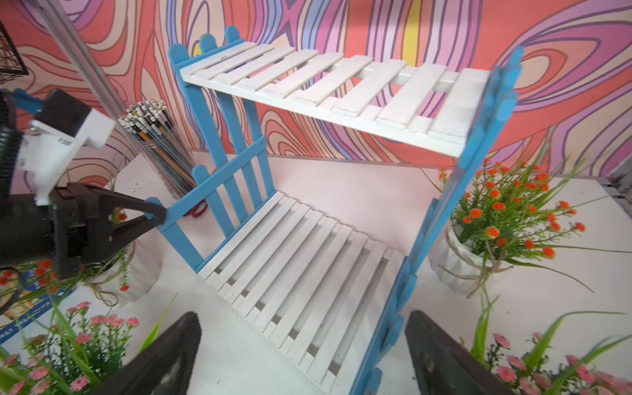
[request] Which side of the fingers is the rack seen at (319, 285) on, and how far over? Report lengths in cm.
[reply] About 2.0cm to the right.
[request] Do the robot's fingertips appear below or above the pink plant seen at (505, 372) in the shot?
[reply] In the shot, the robot's fingertips are above the pink plant seen at (505, 372).
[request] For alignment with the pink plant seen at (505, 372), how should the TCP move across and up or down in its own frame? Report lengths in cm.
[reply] Shift 14.4cm to the right and 8.9cm down.
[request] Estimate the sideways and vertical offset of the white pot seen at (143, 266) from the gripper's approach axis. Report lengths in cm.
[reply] The gripper should go 27.0cm to the left and 17.1cm down.
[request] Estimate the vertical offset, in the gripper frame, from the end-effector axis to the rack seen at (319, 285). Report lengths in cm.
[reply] In the gripper's frame, the vertical correction needed to align with the rack seen at (319, 285) is 18.5cm down.
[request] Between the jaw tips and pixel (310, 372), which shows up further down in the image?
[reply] In the image, pixel (310, 372) appears further down.
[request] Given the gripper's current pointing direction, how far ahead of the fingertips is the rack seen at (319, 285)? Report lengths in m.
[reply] 0.192m forward.
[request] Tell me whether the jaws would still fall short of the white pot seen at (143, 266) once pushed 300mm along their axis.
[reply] no
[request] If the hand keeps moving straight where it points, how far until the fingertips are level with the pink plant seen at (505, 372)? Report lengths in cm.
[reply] About 2.9cm along the axis.
